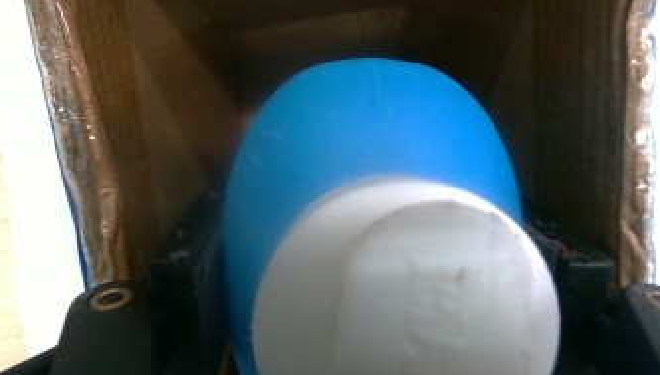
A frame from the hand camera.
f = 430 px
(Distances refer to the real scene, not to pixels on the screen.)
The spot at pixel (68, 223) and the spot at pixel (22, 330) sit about 0.075 m from each other.
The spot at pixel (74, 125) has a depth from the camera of 0.066 m.
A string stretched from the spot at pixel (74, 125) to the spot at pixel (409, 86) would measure 0.055 m.
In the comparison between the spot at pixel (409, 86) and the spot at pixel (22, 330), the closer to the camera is the spot at pixel (409, 86).
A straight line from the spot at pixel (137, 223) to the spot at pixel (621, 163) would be 0.081 m long.
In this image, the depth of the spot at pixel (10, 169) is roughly 0.221 m.
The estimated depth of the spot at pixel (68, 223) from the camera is 0.226 m.
